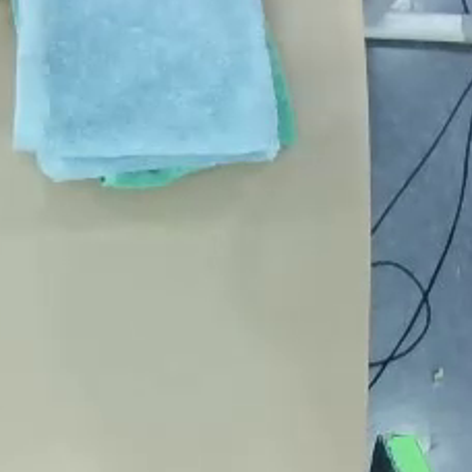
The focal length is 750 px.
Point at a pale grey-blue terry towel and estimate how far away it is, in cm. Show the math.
Position in the image: (143, 63)
Edge pixels: (16, 61), (263, 34)
Size in the image = sqrt((263 - 16)**2 + (61 - 34)**2) = 248 px
Actual size ~ 17.9 cm
Depth = focal length * actual size / size in the image = 750 * 17.9 / 248 = 54.1 cm
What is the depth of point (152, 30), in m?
0.53
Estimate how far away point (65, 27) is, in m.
0.54
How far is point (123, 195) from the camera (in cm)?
54.9
